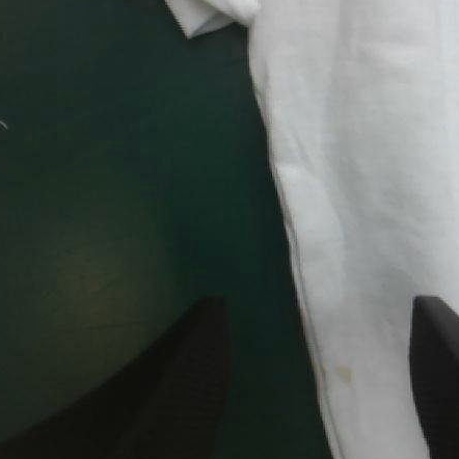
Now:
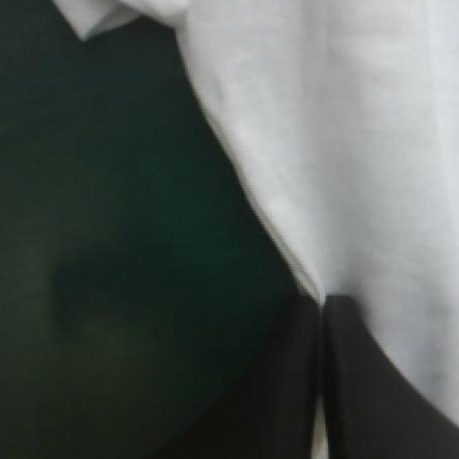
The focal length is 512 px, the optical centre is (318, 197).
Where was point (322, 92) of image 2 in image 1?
[368, 91]
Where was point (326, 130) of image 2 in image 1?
[369, 120]
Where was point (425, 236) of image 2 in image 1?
[442, 206]
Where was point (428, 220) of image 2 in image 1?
[445, 194]
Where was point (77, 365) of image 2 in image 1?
[166, 292]
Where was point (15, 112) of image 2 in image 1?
[141, 95]
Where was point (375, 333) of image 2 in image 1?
[399, 283]
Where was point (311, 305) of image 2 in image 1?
on the gripper
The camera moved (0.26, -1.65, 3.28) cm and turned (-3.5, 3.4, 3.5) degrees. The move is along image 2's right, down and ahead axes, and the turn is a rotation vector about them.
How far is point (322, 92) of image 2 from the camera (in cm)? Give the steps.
Match in image 1: (368, 91)
Lens distortion: small
Corrected for the turn = (368, 91) rotated by (3.5, -3.4, -3.5) degrees = (330, 56)
Shift in y = 56 - 92 = -36 px
Pixels from centre = 56 - 197 = -141 px
Depth = (focal length * move down - pixels from centre * move ahead) / shift = (512 * (-1.65) - (-141) * 3.28) / (-36) = (-844.8 - (-462.48)) / (-36) = -382.32 / (-36) = 10.6 cm
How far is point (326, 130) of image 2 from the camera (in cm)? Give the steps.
Match in image 1: (369, 120)
Lens distortion: small
Corrected for the turn = (369, 120) rotated by (3.5, -3.4, -3.5) degrees = (333, 86)
Shift in y = 86 - 130 = -44 px
Pixels from centre = 86 - 197 = -111 px
Depth = (focal length * move down - pixels from centre * move ahead) / shift = (512 * (-1.65) - (-111) * 3.28) / (-44) = (-844.8 - (-364.08)) / (-44) = -480.72 / (-44) = 10.9 cm
